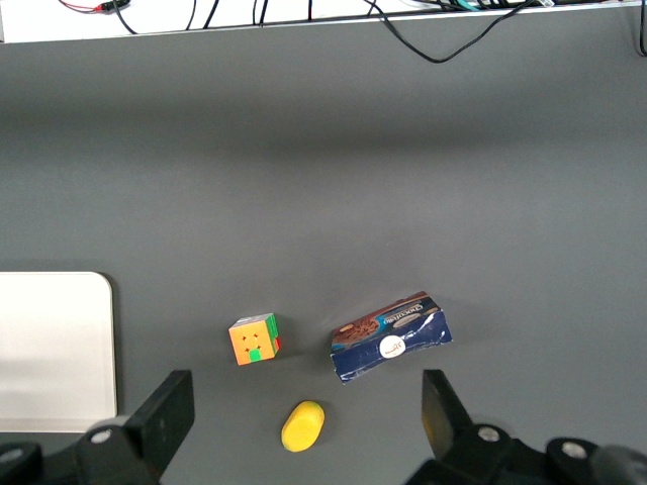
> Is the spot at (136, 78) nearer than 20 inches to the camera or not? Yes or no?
no
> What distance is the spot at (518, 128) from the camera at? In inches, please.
24.0 inches
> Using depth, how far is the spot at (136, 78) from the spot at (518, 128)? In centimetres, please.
58.4 centimetres
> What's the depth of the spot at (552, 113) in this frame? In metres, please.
0.607 metres
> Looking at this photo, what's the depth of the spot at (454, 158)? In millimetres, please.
611 millimetres
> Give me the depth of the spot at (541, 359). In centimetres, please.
62.1 centimetres
